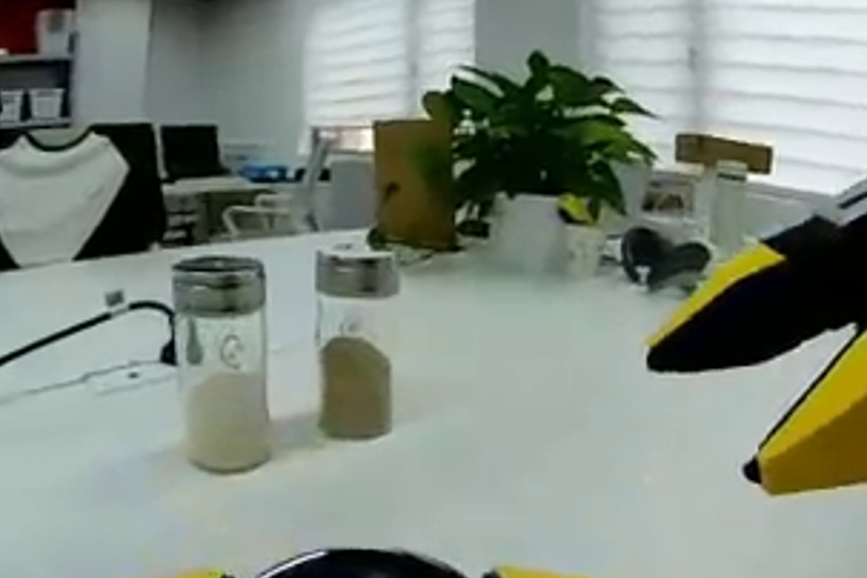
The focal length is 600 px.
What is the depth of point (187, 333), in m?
0.331
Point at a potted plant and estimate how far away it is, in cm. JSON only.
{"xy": [539, 138], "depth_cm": 87.5}
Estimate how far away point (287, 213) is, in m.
2.860
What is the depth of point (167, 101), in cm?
516.6
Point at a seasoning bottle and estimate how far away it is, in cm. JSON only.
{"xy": [216, 287], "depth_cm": 32.2}
